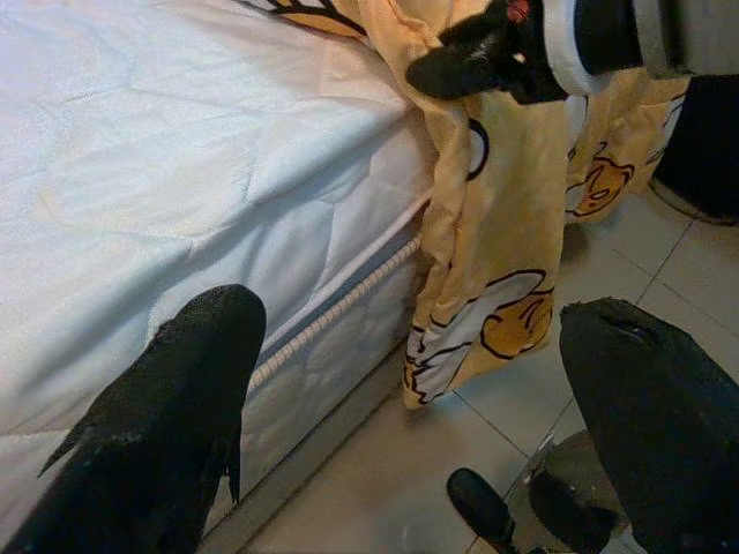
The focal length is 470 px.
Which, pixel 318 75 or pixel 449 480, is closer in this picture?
pixel 318 75

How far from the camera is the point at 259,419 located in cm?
35.8

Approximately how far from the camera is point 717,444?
0.199 ft

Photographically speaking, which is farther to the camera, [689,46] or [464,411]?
[464,411]

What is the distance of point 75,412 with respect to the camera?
23.4 centimetres

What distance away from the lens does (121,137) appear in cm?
28.5

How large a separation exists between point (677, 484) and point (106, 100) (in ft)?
1.130

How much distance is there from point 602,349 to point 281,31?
35.3cm

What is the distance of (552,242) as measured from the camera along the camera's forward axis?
506 millimetres

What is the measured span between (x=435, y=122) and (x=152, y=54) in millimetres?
201

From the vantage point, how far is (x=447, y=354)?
0.517m

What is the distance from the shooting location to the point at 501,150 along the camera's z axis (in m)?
0.341

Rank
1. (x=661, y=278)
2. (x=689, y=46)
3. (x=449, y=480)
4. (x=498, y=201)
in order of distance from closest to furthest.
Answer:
(x=689, y=46)
(x=498, y=201)
(x=449, y=480)
(x=661, y=278)

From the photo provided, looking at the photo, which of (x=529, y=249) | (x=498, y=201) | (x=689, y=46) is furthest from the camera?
(x=529, y=249)

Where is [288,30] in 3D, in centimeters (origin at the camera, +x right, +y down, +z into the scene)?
(-6.6, -18.7, 35.7)

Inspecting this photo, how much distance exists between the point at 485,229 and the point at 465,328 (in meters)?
0.147

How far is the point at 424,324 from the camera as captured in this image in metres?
0.463

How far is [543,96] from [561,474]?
367 millimetres

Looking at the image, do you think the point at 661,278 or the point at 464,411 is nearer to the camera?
the point at 464,411

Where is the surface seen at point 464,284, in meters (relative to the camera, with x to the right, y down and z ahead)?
(0.080, 0.007, 0.421)

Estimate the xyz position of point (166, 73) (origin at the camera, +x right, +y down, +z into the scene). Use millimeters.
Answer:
(-140, -138, 317)

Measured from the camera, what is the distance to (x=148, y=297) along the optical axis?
247 millimetres

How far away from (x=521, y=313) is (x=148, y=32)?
47.3 cm
